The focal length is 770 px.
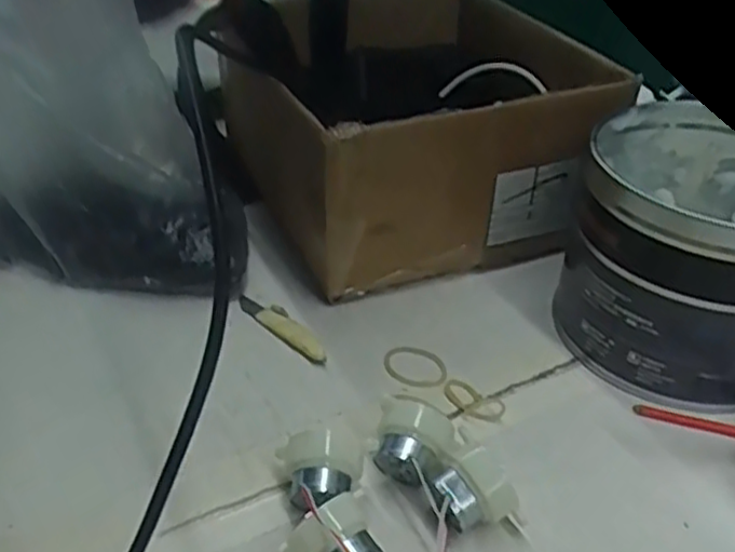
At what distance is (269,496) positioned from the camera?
1.052 feet

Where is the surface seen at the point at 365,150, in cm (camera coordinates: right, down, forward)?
(-0.1, -6.1, 37.6)

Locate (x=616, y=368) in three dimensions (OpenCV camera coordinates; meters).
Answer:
(0.123, 0.046, 0.380)

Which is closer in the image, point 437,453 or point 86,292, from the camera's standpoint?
point 437,453

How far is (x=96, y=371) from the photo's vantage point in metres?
0.394

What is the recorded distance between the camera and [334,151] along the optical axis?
1.203 ft

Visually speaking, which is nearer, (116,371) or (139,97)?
(116,371)

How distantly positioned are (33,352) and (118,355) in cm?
5.4

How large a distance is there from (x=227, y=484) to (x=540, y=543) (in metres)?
0.132

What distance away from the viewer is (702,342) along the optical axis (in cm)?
35.8

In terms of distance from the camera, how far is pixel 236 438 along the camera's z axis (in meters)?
0.351

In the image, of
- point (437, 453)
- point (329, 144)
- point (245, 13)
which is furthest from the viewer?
point (245, 13)

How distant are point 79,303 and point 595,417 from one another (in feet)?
0.924

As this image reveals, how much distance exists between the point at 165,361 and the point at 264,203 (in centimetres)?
15.6

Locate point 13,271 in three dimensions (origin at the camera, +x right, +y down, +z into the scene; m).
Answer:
(-0.206, -0.002, 0.446)

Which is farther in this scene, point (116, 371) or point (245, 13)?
point (245, 13)

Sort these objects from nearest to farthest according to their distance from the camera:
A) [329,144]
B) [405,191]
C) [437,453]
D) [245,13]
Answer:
[437,453]
[329,144]
[405,191]
[245,13]

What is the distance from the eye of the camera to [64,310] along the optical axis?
428 millimetres

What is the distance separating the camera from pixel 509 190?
428mm

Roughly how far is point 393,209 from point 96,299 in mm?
171

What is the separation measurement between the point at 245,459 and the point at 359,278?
0.413 ft

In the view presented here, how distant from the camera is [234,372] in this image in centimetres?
38.3

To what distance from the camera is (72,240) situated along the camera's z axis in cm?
43.2
